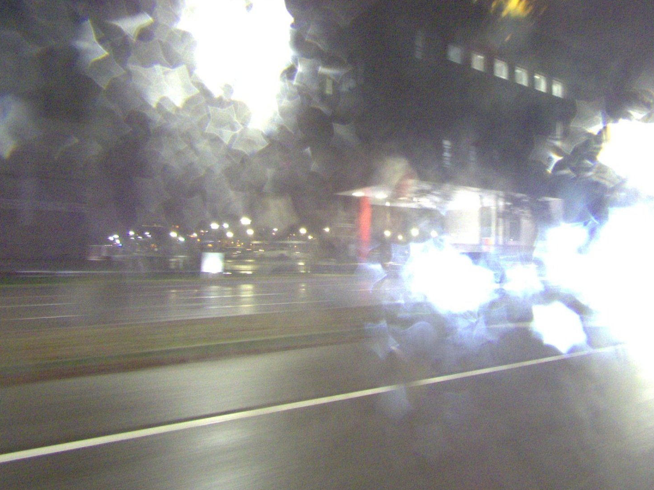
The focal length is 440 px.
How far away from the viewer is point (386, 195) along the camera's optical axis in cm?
3015

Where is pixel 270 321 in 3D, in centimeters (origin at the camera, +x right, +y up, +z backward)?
(-89, -115, -702)

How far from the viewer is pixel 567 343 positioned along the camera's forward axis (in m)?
6.74

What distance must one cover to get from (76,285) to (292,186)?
36.6ft

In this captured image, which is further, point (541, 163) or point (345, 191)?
point (345, 191)

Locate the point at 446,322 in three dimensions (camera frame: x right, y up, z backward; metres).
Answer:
(2.15, -1.34, -7.88)

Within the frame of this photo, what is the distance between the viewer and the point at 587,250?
49.4 m

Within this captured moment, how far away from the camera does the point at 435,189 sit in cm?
3024

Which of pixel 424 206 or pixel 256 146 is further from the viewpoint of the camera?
pixel 424 206

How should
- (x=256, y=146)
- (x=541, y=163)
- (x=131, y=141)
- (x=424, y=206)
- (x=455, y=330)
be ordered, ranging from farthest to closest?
(x=541, y=163), (x=424, y=206), (x=256, y=146), (x=131, y=141), (x=455, y=330)

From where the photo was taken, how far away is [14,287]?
16.3 m

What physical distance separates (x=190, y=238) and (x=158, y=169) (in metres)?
8.18

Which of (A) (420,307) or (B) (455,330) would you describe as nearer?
(B) (455,330)

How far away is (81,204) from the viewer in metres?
40.6

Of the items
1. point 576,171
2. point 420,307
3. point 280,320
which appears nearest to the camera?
point 280,320

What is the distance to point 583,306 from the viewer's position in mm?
10151

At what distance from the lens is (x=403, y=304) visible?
29.1 feet

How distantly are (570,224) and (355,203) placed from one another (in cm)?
2399

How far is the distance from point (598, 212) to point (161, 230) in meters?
36.5

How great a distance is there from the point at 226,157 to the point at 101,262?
9141mm

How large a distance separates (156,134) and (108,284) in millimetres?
6489

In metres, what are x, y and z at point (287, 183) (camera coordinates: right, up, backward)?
(-2.11, 3.21, -23.98)

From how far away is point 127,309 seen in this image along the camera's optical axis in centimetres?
975
